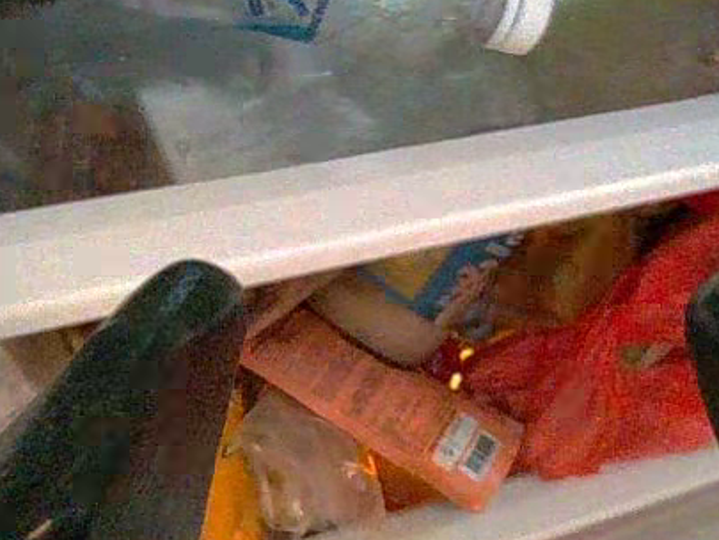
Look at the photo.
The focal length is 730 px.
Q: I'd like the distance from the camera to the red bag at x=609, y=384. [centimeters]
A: 35.6
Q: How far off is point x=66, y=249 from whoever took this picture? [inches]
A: 6.9
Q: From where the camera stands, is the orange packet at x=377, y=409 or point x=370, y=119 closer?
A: point x=370, y=119
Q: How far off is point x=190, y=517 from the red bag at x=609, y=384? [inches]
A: 12.2
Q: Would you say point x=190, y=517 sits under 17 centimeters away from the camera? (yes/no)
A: yes
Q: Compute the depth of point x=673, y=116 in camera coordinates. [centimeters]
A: 21.8
